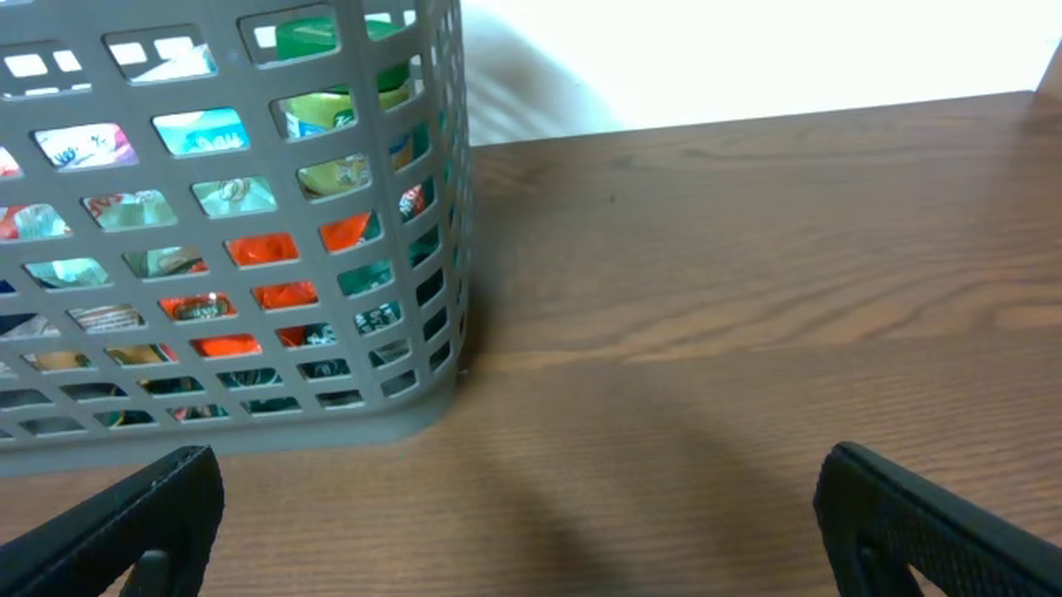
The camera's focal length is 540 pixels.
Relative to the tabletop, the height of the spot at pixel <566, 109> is 28 mm.
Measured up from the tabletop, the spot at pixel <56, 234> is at 159 mm.
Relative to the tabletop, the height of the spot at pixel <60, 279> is 139 mm.
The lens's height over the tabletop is 242 mm.
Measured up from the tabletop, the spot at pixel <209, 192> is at 165 mm.
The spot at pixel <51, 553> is 186 mm above the tabletop.
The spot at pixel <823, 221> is 0 mm above the tabletop.
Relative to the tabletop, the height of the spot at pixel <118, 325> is 112 mm.
